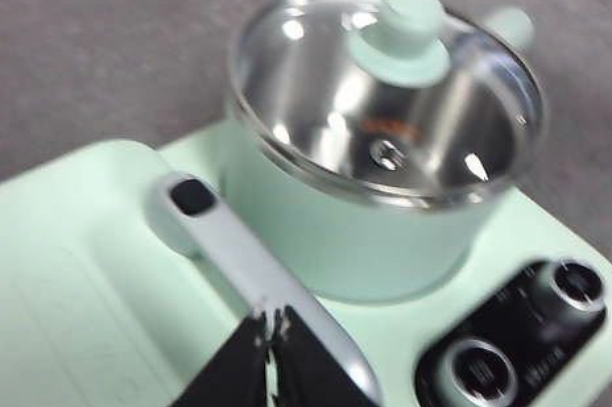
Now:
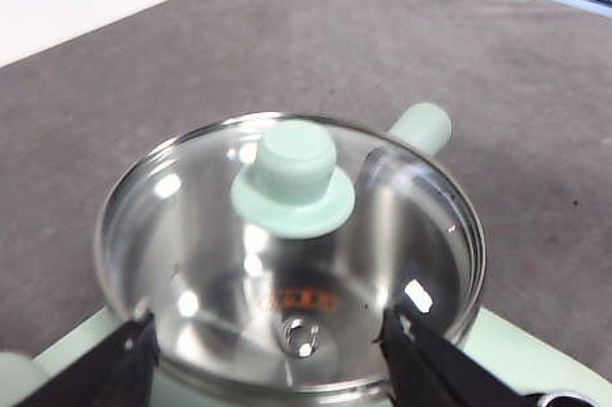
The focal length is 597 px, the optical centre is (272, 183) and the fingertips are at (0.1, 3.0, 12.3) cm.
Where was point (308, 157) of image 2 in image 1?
[423, 19]
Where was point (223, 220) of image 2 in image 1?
[324, 77]
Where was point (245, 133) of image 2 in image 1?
[362, 0]
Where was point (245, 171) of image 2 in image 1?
[360, 30]
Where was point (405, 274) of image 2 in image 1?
[462, 149]
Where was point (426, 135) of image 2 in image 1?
[513, 34]
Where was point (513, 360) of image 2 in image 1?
[537, 233]
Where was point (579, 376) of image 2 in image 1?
[590, 256]
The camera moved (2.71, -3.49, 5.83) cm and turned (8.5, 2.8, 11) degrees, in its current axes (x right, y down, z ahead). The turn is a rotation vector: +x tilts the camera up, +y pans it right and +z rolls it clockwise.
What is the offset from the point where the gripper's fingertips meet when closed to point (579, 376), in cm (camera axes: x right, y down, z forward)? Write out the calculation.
Same point in image 1: (590, 256)
Lens distortion: small
With the camera's turn undone = (590, 256) rotated by (-8.5, -2.8, -11) degrees = (576, 285)
Disparity in y = 285 − 376 = -91 px
Pixels from centre = 285 − 183 = 102 px
Depth = (focal length × move down − pixels from centre × move ahead) ÷ disparity = (597 × (-3.49) − 102 × 5.83) ÷ (-91) = (-2083.53 − 594.66) ÷ (-91) = -2678.19 ÷ (-91) = 29.4 cm
Right of the camera ≈ 14.9 cm
Down from the camera ≈ 9.4 cm
Offset = (right, down, depth) − fingertips = (14.9, 9.4, 29.4) − (0.1, 3.0, 12.3) = (14.8, 6.4, 17.1) cm
Between the fingers? no
